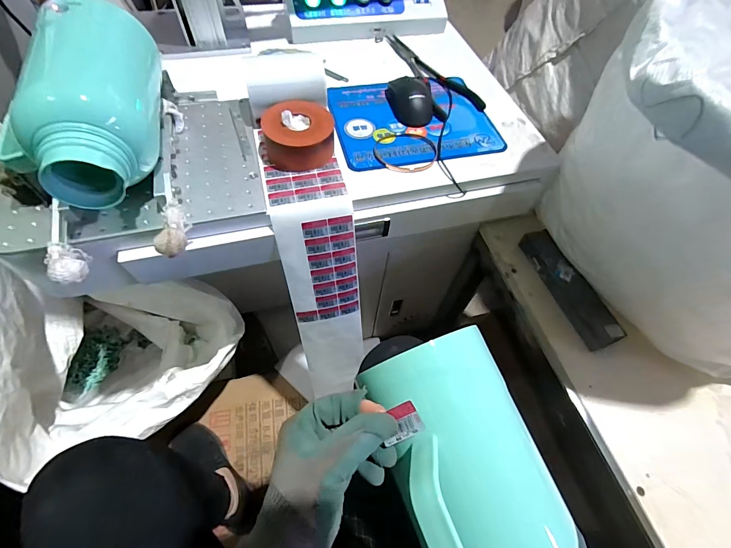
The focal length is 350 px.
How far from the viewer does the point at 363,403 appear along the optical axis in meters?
0.288

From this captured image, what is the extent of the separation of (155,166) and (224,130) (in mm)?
133

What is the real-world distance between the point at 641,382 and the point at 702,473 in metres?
0.127

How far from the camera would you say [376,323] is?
868 millimetres

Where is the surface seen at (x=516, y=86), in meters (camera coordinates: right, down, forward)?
(0.364, -0.452, 0.841)

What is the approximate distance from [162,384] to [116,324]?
0.463 metres

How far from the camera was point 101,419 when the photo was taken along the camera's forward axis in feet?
2.117

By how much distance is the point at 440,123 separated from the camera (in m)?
0.565

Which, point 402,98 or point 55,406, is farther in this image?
point 55,406

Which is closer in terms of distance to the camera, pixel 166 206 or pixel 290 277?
pixel 166 206

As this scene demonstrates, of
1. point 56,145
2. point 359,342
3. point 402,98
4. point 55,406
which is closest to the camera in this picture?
point 56,145

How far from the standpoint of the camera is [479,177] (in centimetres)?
51.6

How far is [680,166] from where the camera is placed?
32.1cm

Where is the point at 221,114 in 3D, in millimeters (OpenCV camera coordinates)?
(-222, -245, 537)

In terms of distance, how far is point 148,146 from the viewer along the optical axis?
1.351 ft

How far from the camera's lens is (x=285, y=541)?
0.233 meters

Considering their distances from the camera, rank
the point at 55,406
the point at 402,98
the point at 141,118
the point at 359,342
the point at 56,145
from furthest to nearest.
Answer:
the point at 55,406 → the point at 359,342 → the point at 402,98 → the point at 141,118 → the point at 56,145

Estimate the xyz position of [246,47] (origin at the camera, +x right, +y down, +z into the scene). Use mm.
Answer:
(-221, -419, 646)

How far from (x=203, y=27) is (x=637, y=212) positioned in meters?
0.722

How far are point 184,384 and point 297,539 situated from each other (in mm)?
519

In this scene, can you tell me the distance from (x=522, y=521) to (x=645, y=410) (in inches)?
12.35

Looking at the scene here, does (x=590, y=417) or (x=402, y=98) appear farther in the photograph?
(x=402, y=98)

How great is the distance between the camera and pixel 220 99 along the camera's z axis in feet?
1.842
